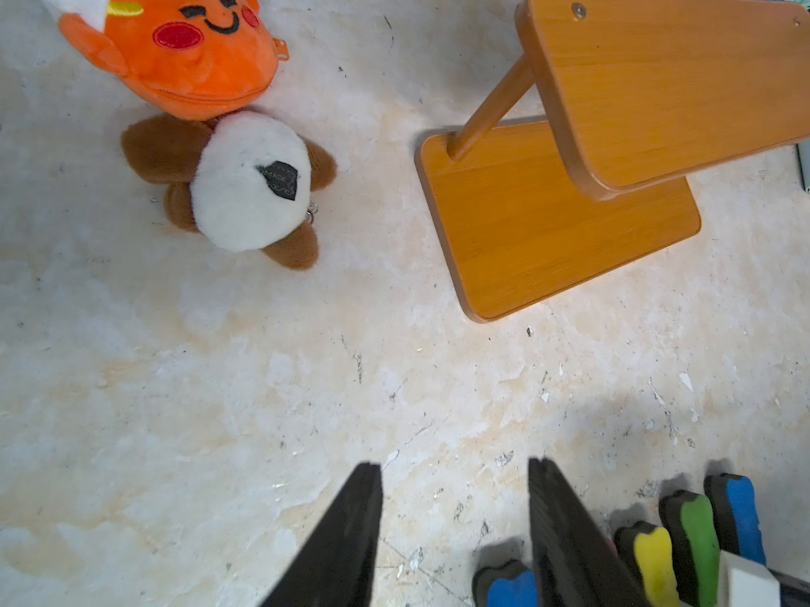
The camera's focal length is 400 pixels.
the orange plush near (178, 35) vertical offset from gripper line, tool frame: Up: 9.2 cm.
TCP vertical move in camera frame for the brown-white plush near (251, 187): Up.
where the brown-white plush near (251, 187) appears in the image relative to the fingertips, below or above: Above.
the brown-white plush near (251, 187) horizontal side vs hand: Left.
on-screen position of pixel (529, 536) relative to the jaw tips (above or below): Below.
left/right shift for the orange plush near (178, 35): Left: 13.4 cm.
